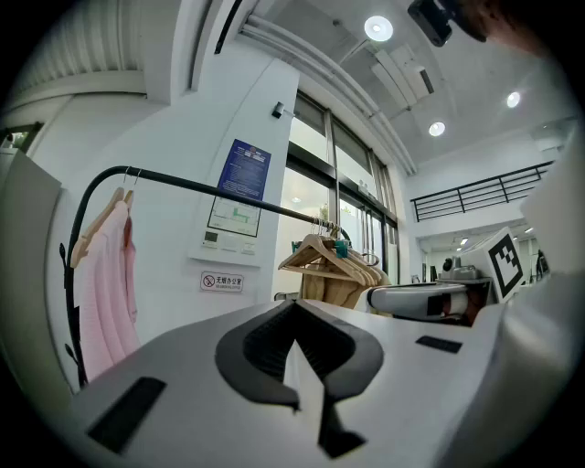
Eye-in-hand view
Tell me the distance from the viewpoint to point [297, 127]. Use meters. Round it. Approx. 1.83 m
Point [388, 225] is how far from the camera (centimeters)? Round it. Approx. 312 cm
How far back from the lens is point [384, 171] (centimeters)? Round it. Approx. 372 cm
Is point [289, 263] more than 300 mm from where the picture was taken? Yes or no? Yes
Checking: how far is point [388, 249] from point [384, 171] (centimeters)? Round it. Approx. 268 cm
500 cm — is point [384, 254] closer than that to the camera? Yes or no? Yes
